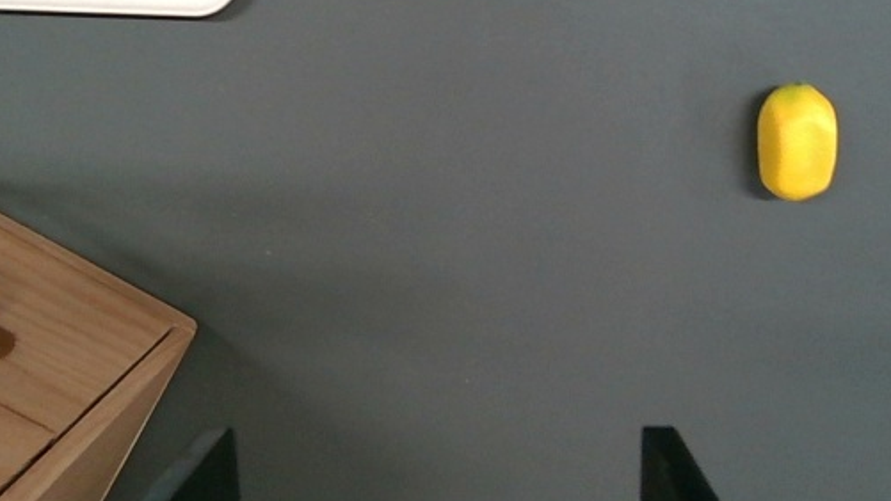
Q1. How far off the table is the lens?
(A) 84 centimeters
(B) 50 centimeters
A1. B

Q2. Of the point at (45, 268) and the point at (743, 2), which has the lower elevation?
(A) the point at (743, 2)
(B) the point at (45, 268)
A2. A

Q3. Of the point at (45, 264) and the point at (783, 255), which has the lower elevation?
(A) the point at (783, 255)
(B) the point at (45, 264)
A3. A

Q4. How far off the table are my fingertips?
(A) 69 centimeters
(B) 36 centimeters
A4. B

